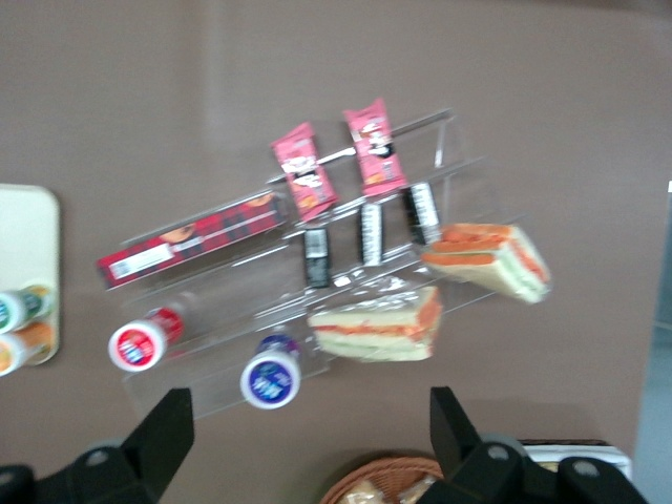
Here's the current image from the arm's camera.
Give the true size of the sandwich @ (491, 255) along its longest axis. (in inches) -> About 5.3 inches.
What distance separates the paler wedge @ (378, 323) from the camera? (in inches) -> About 15.9 inches.
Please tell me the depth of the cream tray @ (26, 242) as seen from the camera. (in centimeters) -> About 59.4 centimeters.
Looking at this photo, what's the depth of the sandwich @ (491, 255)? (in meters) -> About 0.378 meters.
